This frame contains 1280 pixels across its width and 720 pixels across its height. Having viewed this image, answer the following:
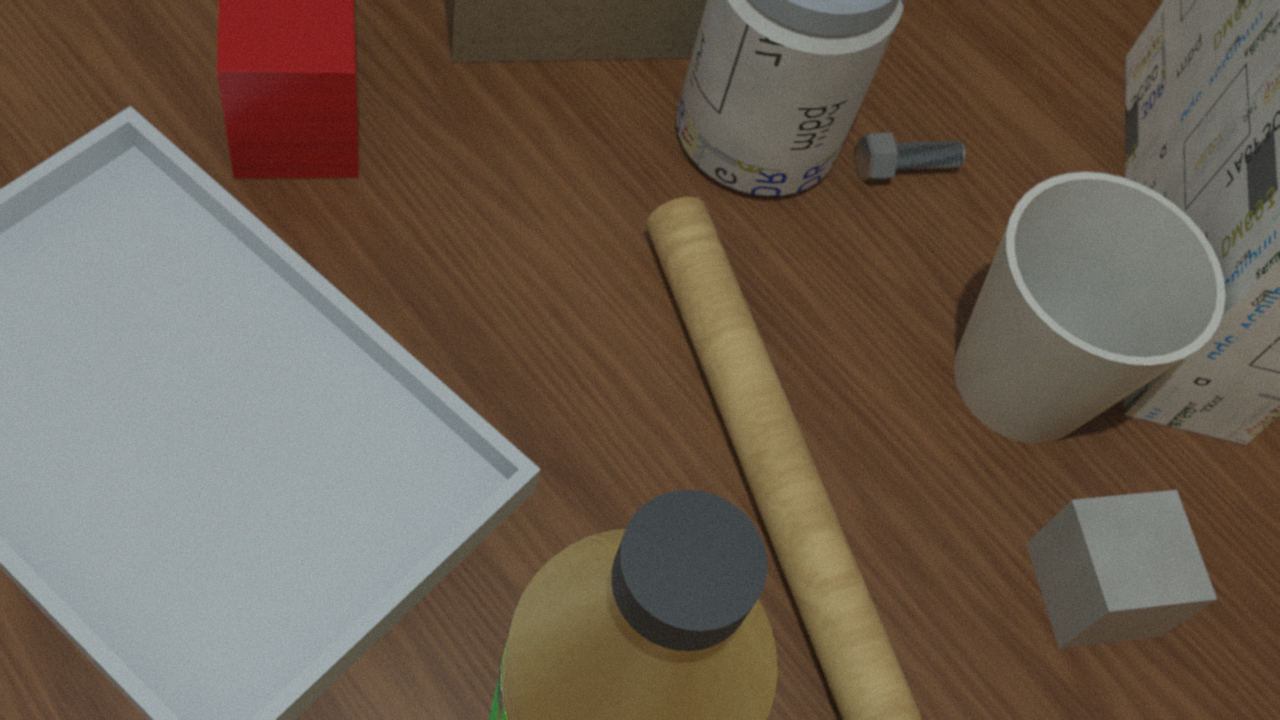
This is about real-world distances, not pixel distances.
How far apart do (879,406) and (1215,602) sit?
146mm

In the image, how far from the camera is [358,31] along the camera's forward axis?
0.602m

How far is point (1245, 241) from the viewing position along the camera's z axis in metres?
0.496

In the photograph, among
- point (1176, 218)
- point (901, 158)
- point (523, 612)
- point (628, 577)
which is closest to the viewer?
point (628, 577)

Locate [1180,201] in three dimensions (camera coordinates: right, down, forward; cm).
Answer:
(21.6, -6.3, 56.1)

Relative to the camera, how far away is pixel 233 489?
0.490 metres

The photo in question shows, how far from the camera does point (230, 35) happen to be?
509 mm

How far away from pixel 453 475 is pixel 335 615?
65 millimetres

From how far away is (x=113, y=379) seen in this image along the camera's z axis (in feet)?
1.650

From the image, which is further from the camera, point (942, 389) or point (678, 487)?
point (942, 389)

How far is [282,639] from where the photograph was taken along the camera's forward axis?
18.38 inches

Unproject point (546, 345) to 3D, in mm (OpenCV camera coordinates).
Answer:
(-36, -6, 541)

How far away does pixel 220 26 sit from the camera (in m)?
0.510

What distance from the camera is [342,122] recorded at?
53.3 centimetres

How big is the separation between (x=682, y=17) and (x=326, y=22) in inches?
6.22

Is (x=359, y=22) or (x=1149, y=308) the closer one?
(x=1149, y=308)

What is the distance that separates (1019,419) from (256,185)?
1.022 feet
